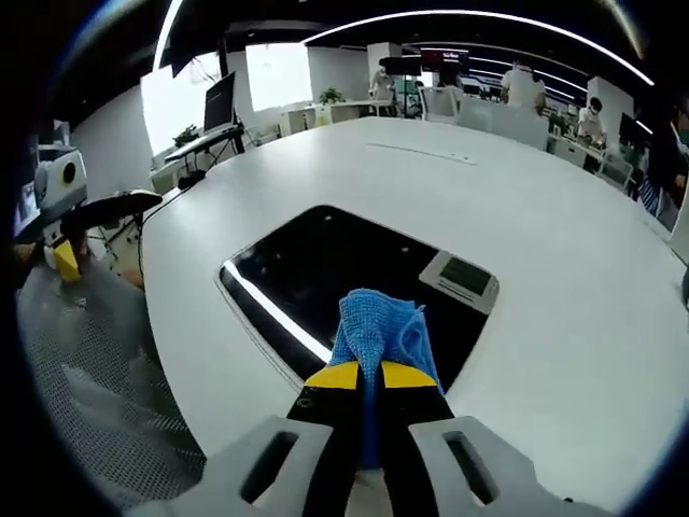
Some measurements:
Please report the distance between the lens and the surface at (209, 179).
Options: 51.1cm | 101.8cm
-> 51.1cm
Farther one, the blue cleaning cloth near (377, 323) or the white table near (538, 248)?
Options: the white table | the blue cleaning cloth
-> the white table
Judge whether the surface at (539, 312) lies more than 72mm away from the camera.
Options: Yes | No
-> Yes
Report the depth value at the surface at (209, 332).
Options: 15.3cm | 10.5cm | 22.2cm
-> 15.3cm
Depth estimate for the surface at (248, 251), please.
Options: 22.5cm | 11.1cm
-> 22.5cm
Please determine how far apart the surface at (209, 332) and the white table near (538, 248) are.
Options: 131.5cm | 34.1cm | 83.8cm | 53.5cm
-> 34.1cm
